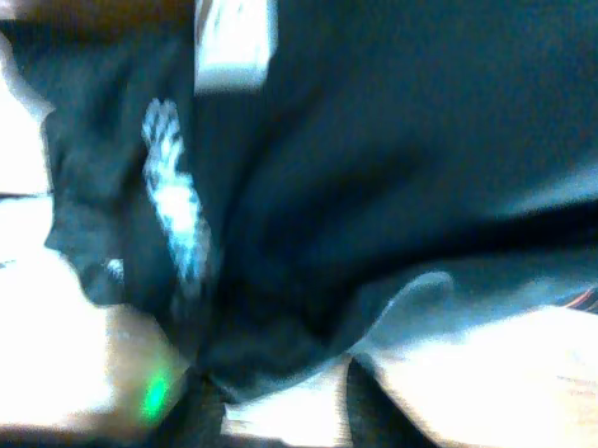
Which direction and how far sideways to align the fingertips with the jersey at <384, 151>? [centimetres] 3.5 centimetres to the right or so.
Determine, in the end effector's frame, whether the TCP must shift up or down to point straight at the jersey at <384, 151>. It's up.
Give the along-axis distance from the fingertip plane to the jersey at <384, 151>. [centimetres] Approx. 6.9 centimetres.
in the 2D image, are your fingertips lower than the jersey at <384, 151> Yes.
